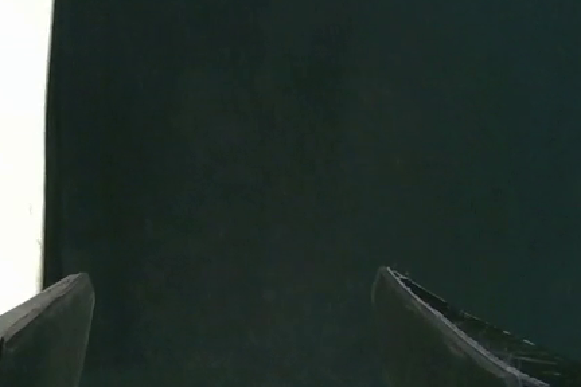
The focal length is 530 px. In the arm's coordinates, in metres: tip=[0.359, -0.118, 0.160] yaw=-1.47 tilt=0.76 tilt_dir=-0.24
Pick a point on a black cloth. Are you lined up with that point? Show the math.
Black cloth: pixel (311, 90)
Going straight down, the gripper lands at: (151, 209)
Gap right in the picture: about 0.092 m
Gap up in the picture: about 0.064 m
Picture right, in the arm's axes = (cos(yaw), sin(yaw)) = (cos(-1.47), sin(-1.47)) = (0.101, -0.995)
Picture up, in the arm's axes = (-sin(yaw), cos(yaw)) = (0.995, 0.101)
Move = gap right * picture right + gap up * picture up = 0.092 * (0.101, -0.995) + 0.064 * (0.995, 0.101) = (0.073, -0.085) m
New position = tip + move = (0.359, -0.118) + (0.073, -0.085) = (0.432, -0.203) m
Length of the move = sqrt(0.073^2 + (-0.085)^2) = 0.112 m
Lined up (within 0.02 m)? 0.112 >= 0.02, so no
